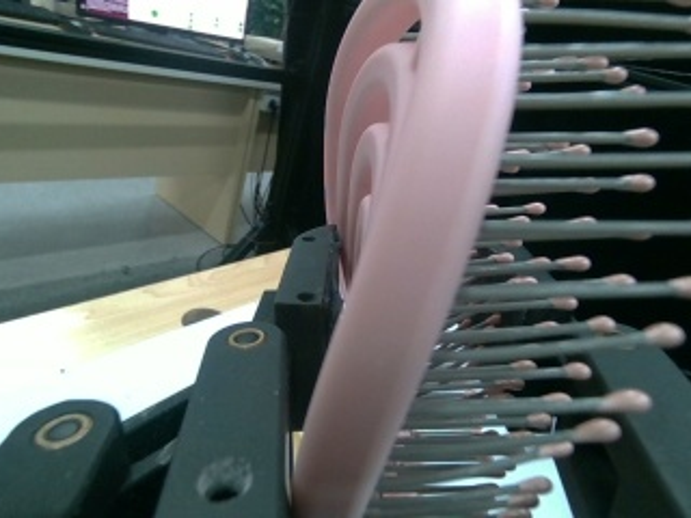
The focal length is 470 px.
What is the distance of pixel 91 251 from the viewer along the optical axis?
5.566 feet

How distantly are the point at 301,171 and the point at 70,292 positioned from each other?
2.682 ft

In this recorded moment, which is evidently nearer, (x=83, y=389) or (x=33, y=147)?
(x=83, y=389)

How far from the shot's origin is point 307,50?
1.401 meters

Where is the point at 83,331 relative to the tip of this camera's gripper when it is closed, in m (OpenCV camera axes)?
(-0.250, 0.064, 0.317)

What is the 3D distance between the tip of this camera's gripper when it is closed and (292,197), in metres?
1.459

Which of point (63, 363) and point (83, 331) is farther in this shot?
point (83, 331)

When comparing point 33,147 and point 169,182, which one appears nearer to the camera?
point 33,147

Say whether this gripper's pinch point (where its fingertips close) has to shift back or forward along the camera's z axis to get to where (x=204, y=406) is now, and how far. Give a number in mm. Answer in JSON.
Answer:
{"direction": "back", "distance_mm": 51}

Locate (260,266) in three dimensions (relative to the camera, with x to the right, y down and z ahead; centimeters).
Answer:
(-11.1, 1.0, 61.7)

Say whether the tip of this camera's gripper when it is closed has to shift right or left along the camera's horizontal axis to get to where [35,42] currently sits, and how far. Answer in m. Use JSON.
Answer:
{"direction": "left", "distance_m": 0.618}

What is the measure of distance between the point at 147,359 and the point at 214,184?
1626 millimetres

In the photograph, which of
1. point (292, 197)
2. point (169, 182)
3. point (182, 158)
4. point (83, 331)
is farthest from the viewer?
point (169, 182)

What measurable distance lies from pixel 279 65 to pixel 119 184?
1.168m

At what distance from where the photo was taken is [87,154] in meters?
1.448

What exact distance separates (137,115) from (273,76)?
18.48 inches

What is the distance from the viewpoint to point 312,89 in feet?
4.612

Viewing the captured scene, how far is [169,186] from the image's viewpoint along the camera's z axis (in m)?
2.161

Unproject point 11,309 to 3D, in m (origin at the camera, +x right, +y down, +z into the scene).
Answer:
(-0.950, 0.144, 1.342)

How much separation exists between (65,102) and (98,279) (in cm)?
56.3

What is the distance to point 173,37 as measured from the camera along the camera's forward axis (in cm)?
160.0

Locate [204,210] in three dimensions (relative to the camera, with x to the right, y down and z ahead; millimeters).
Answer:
(-604, -208, 2018)

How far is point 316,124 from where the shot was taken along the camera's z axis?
1.456 m

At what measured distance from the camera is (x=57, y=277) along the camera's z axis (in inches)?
59.77

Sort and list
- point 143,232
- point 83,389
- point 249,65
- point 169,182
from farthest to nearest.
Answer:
point 169,182 → point 143,232 → point 249,65 → point 83,389

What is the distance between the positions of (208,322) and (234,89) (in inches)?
56.87

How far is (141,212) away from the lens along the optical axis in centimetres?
205.3
